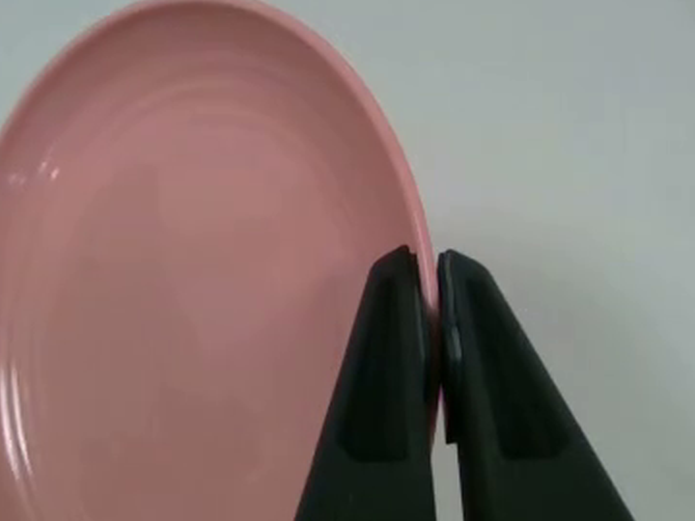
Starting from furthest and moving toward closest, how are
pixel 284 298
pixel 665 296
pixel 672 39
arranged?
pixel 672 39 → pixel 665 296 → pixel 284 298

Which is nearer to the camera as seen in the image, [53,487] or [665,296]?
[53,487]

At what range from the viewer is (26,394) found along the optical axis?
0.193 metres

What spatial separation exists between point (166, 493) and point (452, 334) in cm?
10.7

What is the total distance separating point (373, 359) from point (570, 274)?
0.776 feet

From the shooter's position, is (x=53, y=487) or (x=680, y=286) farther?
(x=680, y=286)

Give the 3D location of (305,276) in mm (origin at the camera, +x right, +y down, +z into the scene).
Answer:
(-10, 4, 155)

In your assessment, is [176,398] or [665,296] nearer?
[176,398]

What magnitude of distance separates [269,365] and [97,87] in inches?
3.54

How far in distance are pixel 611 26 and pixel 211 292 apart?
1.103ft

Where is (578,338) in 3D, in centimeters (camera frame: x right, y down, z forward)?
(10.9, 3.7, 29.1)

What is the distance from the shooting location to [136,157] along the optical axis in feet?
0.593

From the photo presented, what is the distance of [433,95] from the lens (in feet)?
1.236

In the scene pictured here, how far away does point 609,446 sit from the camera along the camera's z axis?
0.868 feet

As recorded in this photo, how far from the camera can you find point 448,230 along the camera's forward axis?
0.328m

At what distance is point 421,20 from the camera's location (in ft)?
1.349

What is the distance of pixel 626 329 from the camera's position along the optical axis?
0.290 metres

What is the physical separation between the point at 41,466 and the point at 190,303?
0.070m

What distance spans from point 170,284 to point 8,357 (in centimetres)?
6.2

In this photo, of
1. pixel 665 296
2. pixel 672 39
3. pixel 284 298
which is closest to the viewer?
pixel 284 298

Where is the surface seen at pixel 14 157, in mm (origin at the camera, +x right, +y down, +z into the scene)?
(-96, -29, 188)

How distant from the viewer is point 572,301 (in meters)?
0.300

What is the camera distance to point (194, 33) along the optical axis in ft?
0.531
